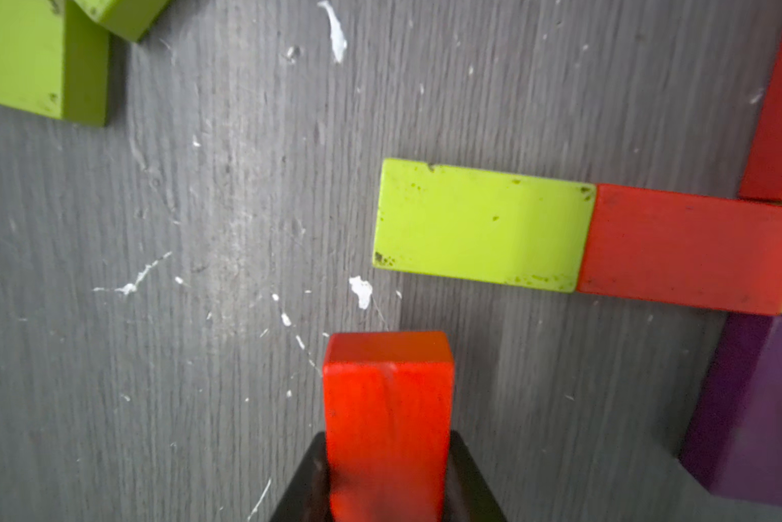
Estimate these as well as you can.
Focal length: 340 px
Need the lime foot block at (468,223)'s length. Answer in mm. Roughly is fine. About 60 mm, I think.
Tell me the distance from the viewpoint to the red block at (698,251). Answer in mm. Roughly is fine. It's about 96 mm away.
